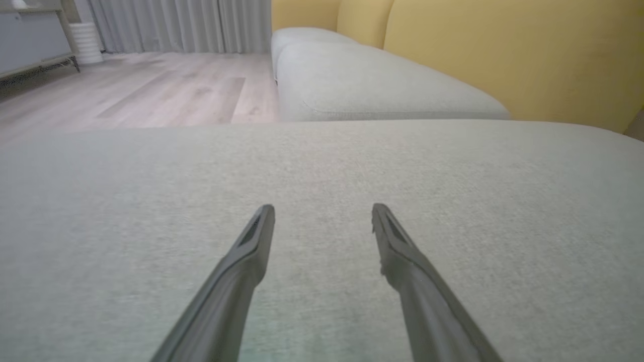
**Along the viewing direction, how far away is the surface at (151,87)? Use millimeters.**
1695 millimeters

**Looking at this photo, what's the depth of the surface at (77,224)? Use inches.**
6.5 inches

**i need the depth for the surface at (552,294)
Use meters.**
0.139 meters

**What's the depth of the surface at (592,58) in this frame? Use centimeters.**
48.8 centimeters

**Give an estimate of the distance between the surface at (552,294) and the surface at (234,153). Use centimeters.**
27.3 centimeters

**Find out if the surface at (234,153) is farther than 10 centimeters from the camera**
yes

